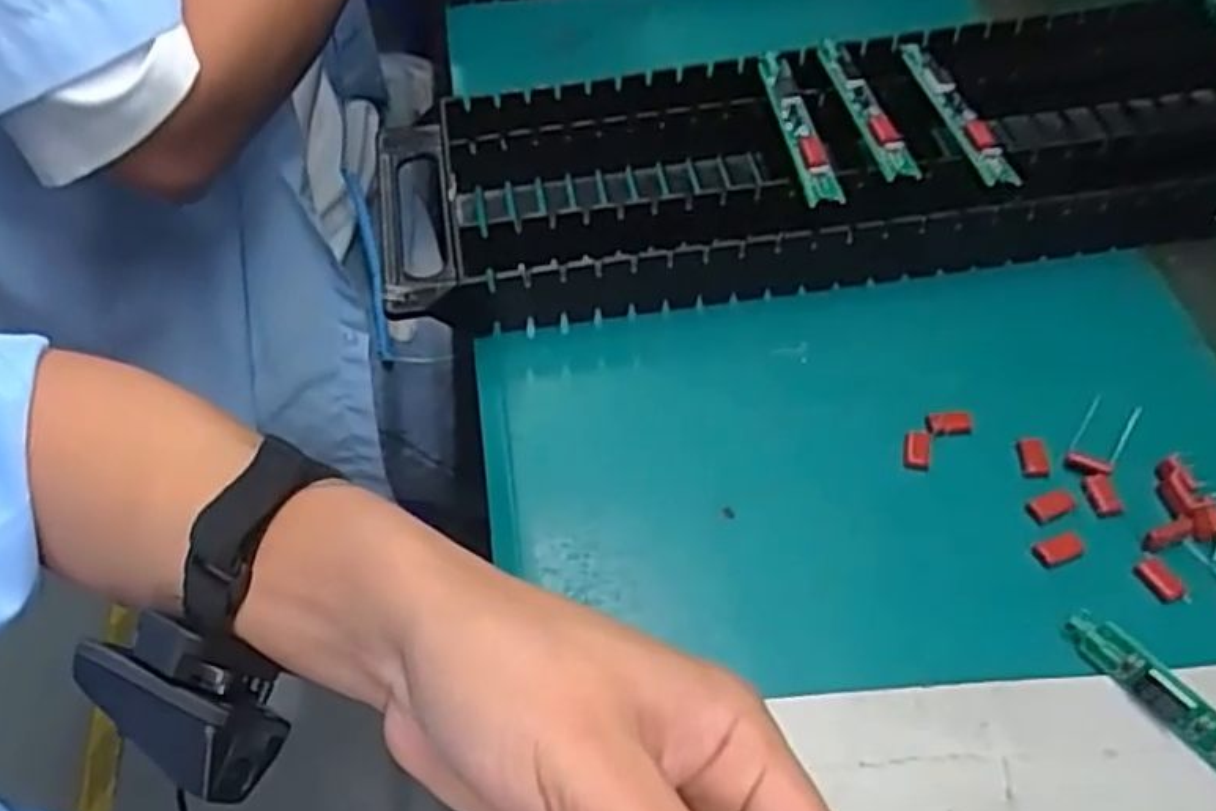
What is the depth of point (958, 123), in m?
0.430
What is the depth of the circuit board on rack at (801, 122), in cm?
44.0
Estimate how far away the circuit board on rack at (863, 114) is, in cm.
44.4
